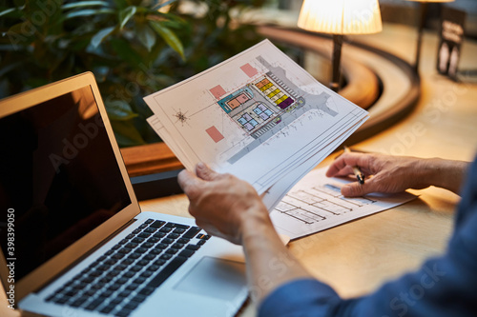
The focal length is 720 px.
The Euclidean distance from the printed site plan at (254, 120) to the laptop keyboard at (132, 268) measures 0.29 m.
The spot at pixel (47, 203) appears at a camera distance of 0.93 m.
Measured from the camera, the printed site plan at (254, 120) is 1.06 m away.
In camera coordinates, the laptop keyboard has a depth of 0.93 m.
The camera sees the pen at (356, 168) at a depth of 1.21 m.
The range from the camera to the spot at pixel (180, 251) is 0.97 m.
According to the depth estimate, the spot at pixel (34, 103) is 0.92 m from the camera.
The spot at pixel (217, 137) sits 1.01 m from the camera.
